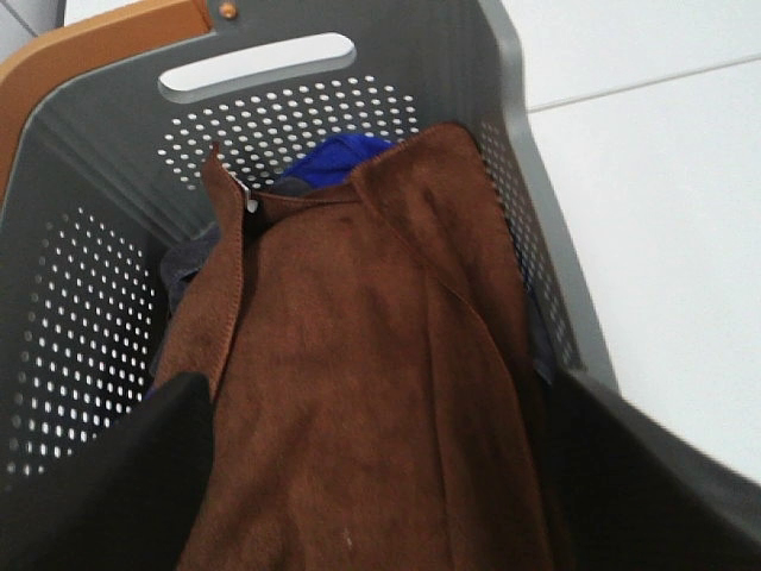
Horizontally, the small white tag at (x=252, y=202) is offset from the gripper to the left.
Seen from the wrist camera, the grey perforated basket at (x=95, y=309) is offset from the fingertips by 16.4 cm to the left.
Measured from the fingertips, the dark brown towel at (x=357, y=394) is 15.8 cm away.
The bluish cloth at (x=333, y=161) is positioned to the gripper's left.
